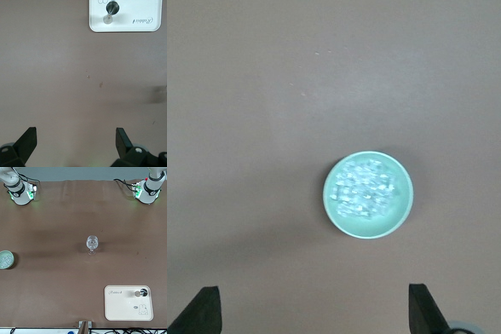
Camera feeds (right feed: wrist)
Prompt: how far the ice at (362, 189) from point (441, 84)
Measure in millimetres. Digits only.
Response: 215

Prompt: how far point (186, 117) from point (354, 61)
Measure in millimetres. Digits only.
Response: 281

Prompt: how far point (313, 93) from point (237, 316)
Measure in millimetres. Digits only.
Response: 401

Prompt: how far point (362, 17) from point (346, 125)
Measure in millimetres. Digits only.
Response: 171

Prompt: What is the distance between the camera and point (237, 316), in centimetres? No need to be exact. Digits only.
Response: 56

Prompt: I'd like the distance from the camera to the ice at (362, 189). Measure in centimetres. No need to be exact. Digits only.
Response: 52

